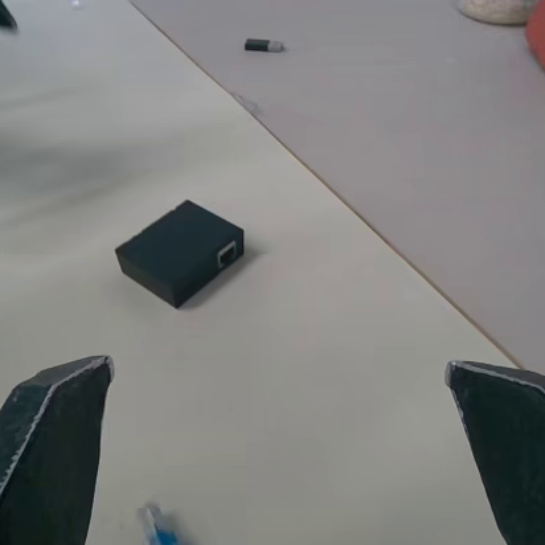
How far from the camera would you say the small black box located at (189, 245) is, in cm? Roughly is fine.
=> 27 centimetres
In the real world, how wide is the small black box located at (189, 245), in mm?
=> 57 millimetres
